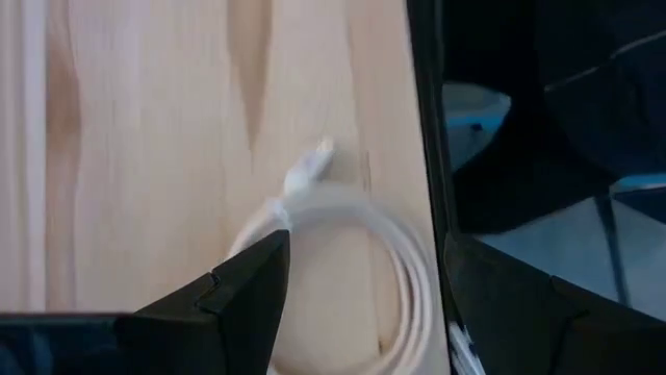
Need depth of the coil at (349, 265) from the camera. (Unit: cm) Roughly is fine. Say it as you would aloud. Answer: Twenty-two centimetres.
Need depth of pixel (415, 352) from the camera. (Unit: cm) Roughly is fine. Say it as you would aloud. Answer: Twenty-three centimetres.
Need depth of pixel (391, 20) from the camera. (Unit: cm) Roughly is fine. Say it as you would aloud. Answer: Twenty-six centimetres.
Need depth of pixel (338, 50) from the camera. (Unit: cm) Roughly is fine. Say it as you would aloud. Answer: Twenty-four centimetres.
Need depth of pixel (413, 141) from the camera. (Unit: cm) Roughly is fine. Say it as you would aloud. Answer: Twenty-six centimetres.
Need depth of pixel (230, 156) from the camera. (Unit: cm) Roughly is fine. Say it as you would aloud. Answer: Twenty-one centimetres.
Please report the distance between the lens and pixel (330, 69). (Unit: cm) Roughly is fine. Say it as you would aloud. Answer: Twenty-four centimetres.
